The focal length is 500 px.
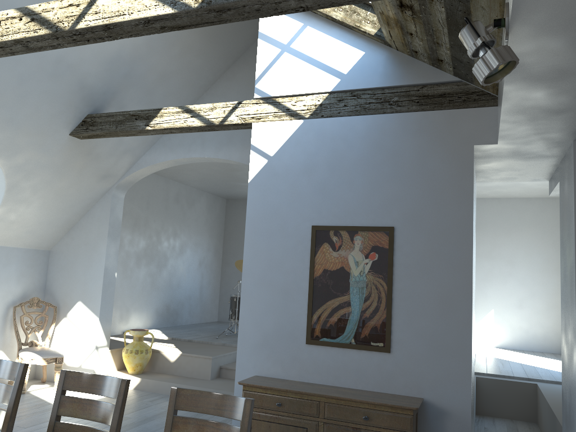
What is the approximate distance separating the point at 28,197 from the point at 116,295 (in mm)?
2924

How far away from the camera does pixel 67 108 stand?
545cm

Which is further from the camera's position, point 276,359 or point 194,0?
point 276,359

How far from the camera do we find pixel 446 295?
13.2 feet

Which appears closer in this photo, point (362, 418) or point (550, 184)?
point (362, 418)

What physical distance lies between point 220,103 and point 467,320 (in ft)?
10.1

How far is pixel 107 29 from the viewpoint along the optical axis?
10.4ft

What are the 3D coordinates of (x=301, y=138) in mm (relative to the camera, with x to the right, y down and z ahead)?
(129, -729, 4669)

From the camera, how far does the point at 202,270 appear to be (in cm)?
1121

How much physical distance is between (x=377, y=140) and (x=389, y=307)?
1452 mm

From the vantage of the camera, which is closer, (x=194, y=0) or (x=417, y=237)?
(x=194, y=0)

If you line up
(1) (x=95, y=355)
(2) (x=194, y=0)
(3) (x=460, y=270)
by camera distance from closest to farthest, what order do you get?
(2) (x=194, y=0)
(3) (x=460, y=270)
(1) (x=95, y=355)

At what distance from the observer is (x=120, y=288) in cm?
867

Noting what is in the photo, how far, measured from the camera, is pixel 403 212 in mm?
4233

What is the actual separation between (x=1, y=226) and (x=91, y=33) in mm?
4019

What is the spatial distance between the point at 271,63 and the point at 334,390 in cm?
308

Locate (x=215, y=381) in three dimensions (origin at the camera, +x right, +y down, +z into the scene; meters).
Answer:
(-0.98, 2.25, 6.78)

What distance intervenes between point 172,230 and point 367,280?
6.60 m

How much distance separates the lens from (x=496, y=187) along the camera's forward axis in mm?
9020

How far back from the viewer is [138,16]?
3.01 m

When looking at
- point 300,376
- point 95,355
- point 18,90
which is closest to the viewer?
point 300,376

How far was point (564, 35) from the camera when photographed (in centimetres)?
229

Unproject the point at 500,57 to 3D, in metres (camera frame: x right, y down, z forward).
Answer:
(0.97, -0.72, 2.27)
